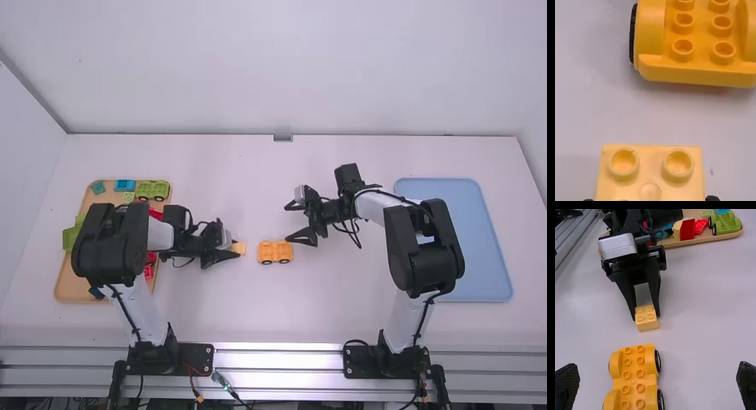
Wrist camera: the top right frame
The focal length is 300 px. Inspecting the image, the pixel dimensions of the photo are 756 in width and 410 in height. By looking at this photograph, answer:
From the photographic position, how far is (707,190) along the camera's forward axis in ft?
0.368

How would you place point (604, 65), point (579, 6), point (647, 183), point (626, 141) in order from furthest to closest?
point (579, 6) → point (604, 65) → point (626, 141) → point (647, 183)

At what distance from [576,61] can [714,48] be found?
6.8 cm

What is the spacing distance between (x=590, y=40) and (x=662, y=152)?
8.5cm

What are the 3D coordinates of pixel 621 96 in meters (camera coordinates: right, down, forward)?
(-0.015, -0.002, 0.136)

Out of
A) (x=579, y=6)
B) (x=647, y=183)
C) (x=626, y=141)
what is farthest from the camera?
(x=579, y=6)

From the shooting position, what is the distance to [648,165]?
0.093 m

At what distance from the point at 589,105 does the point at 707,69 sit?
5.3 cm

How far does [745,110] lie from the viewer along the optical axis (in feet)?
0.438

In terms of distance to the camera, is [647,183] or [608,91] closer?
[647,183]

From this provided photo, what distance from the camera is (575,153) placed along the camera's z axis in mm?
119

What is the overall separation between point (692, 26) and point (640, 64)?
2.7 cm

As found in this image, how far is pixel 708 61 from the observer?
0.398 feet

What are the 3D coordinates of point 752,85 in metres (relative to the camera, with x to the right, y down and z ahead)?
(0.040, -0.006, 0.124)

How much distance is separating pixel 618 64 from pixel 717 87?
0.160ft

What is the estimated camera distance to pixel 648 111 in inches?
5.19

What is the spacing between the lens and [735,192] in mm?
112

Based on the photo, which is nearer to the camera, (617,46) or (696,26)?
(696,26)

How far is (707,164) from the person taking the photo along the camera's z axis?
11.8cm

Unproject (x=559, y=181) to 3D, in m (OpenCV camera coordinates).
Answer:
(-0.036, 0.031, 0.112)

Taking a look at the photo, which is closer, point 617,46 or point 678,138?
point 678,138

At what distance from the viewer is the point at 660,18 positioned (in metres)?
0.120
